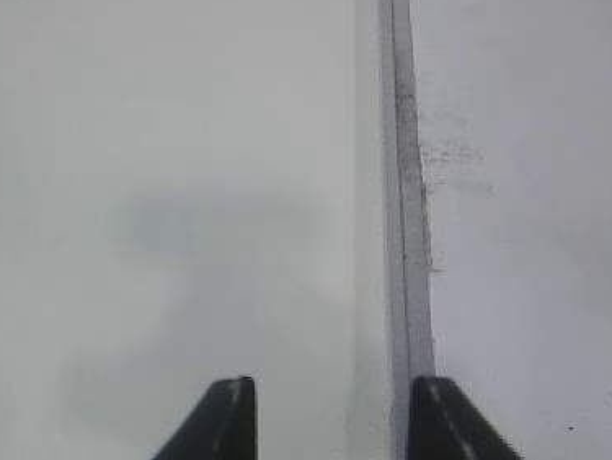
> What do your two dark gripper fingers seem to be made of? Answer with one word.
Plastic
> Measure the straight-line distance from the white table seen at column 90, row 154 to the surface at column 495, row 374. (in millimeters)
244
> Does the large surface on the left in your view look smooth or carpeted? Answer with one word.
Smooth
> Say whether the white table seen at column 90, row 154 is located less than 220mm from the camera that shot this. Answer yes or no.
No.
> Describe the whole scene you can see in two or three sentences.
A plain, pale white surface fills the left side, and a scuffed, slightly purplish-grey surface is on the right. A worn grey strip runs between them from top to bottom. The tips of two black gripper fingers show at the bottom edge, and nothing is held between them.
